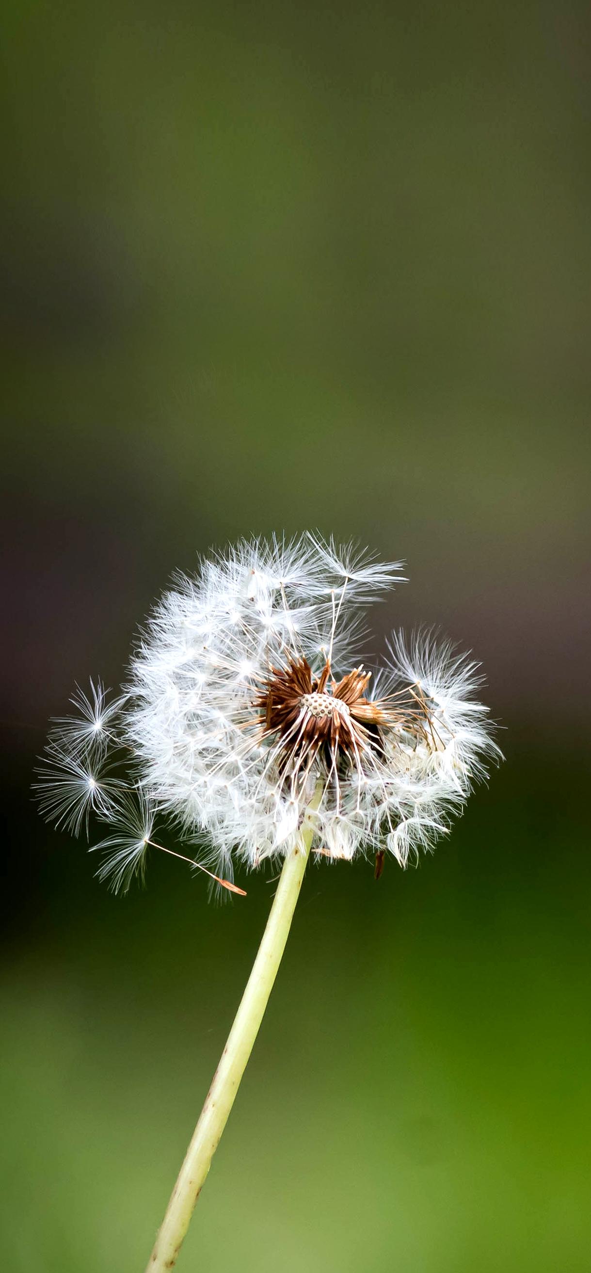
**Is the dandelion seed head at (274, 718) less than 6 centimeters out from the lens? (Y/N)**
N

